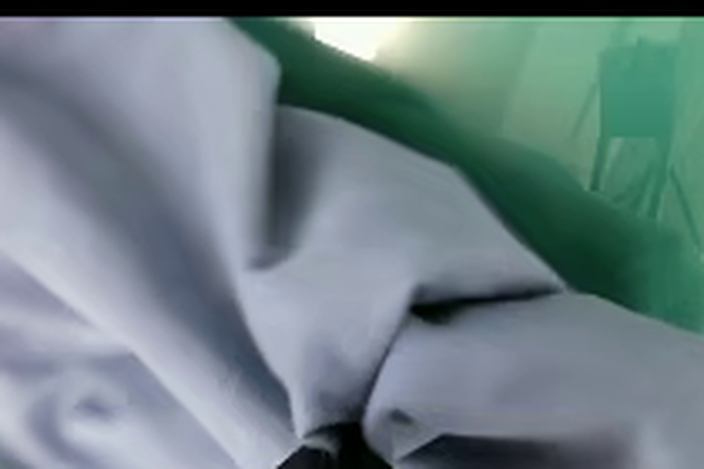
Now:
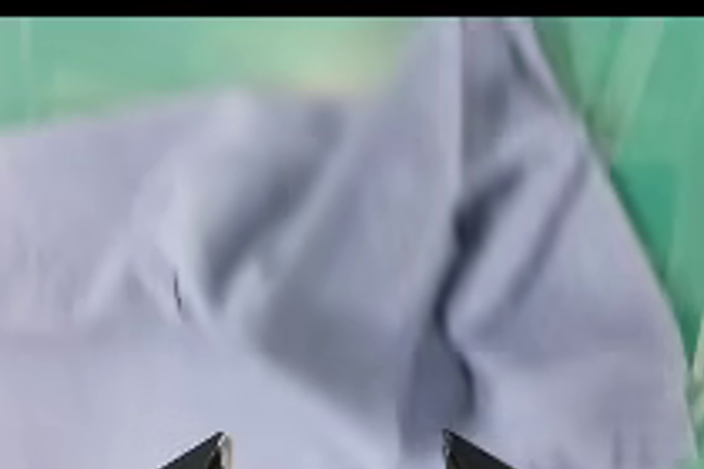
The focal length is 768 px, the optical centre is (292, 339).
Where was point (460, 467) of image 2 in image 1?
on the gripper
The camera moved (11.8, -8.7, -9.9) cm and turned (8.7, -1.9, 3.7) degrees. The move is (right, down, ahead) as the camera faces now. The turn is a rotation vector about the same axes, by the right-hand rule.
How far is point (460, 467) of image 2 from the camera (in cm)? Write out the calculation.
In image 1: it moves with the camera, so can't triangulate
Depth ≈ 15.3 cm
